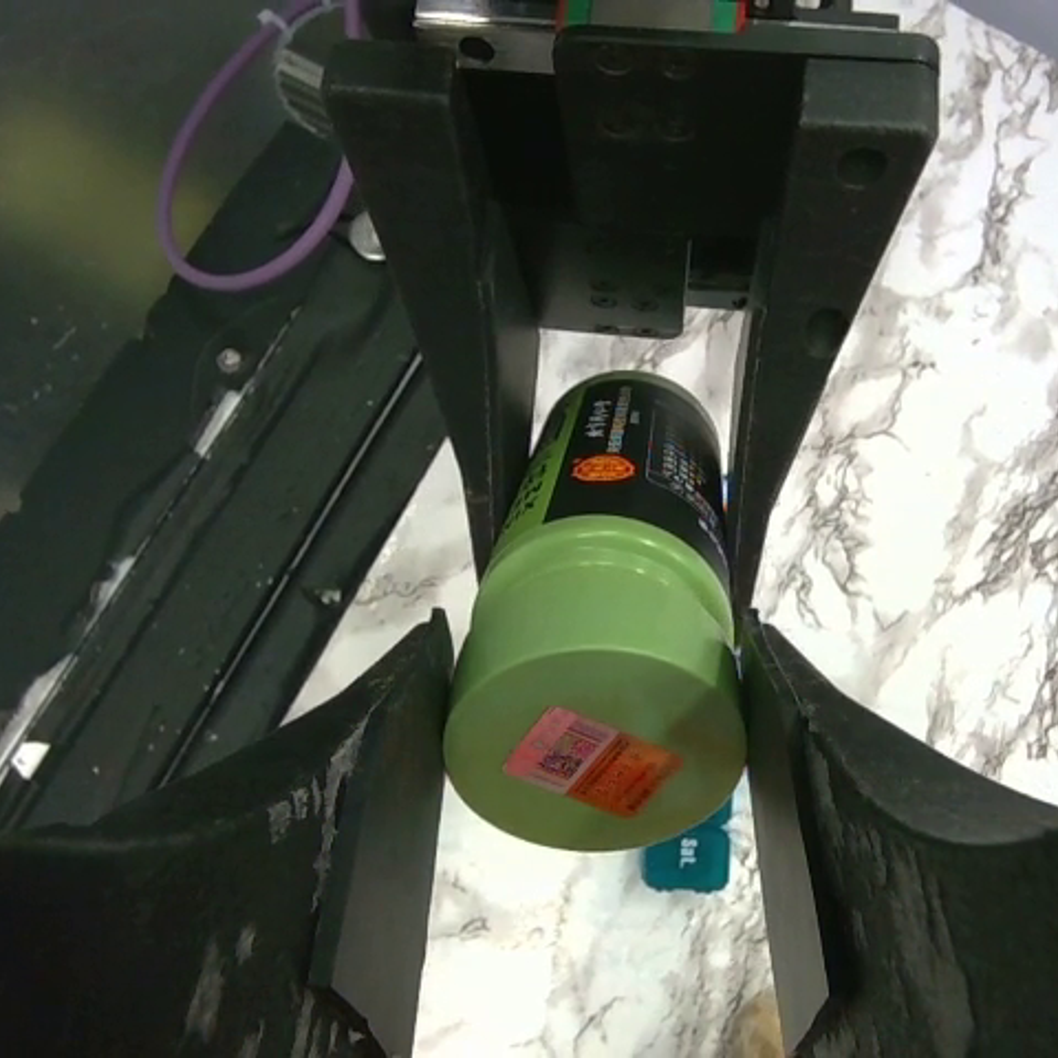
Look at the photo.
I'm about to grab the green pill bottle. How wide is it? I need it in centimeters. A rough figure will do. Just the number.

4

